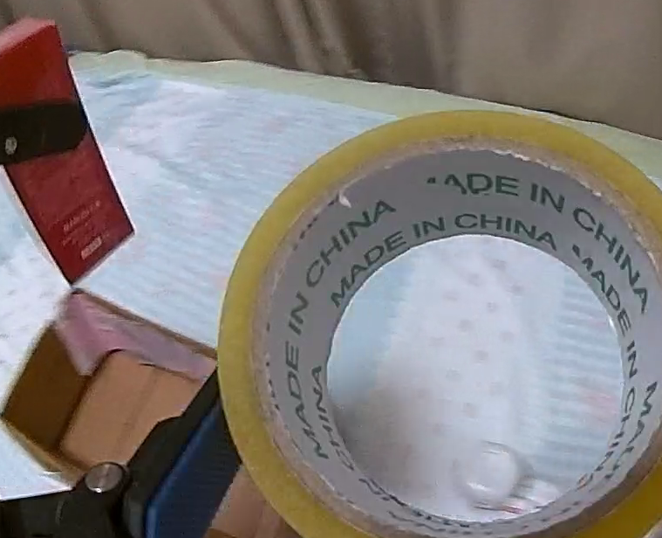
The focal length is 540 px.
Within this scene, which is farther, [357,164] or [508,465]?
[508,465]

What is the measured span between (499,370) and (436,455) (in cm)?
10.6

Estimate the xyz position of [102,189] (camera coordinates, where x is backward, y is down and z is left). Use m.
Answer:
(-0.252, -0.035, 0.117)

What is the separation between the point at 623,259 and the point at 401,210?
4.5 centimetres

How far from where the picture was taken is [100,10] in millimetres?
1051

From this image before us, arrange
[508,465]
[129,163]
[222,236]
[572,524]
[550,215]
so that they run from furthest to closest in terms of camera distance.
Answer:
[129,163]
[222,236]
[508,465]
[550,215]
[572,524]

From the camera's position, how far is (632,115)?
0.674 m

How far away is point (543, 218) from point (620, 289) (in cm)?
2.1

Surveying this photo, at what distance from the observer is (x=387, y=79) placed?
932 millimetres

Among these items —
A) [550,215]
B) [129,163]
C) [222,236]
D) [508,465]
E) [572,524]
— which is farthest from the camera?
[129,163]

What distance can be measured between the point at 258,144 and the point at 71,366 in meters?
0.409

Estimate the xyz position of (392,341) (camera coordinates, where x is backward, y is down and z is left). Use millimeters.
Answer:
(-538, 74, -60)

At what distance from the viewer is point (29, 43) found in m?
0.194

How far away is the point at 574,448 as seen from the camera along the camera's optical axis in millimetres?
431

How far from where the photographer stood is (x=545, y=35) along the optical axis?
0.658 m

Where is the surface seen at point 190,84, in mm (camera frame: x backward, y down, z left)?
(-908, -318, 267)

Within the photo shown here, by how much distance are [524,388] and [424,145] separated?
1.428 ft

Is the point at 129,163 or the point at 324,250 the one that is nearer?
the point at 324,250

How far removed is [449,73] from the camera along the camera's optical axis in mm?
831

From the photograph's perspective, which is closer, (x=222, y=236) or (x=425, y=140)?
(x=425, y=140)

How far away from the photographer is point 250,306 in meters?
0.098

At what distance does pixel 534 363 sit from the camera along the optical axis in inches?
19.35

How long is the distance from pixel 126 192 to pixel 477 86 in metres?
0.563
